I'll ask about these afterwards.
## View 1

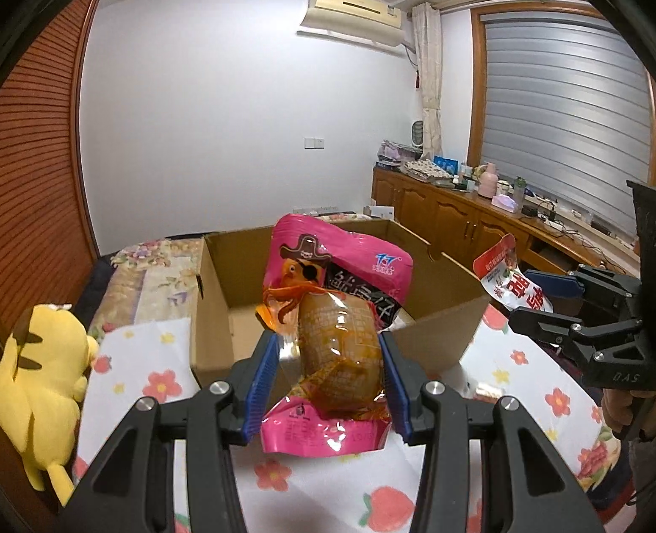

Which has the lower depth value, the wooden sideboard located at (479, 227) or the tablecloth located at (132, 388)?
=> The tablecloth.
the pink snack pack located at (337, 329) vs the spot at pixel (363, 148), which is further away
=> The spot at pixel (363, 148).
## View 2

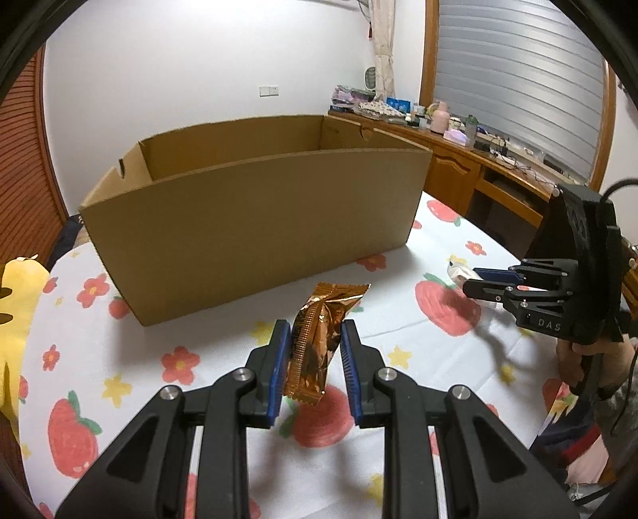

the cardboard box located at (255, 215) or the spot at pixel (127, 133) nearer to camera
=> The cardboard box located at (255, 215).
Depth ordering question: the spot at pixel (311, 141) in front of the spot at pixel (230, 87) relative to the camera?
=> Yes.
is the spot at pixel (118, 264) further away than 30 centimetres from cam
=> No.
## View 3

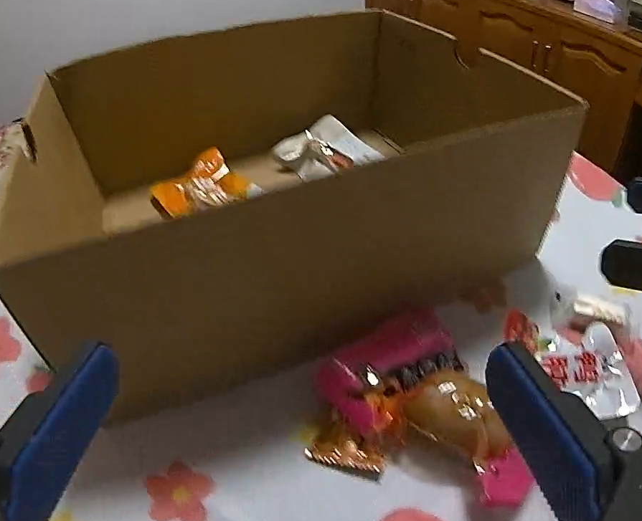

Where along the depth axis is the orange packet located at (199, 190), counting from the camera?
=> 32 centimetres.
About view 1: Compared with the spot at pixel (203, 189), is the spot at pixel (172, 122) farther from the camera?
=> No.
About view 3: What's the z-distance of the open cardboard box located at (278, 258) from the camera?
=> 17 centimetres.
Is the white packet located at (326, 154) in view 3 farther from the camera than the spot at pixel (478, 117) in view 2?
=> No.
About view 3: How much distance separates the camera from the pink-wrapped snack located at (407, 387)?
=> 20 centimetres.
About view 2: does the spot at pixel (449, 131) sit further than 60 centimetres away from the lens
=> Yes.
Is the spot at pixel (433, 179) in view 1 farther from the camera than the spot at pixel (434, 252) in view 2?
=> Yes.
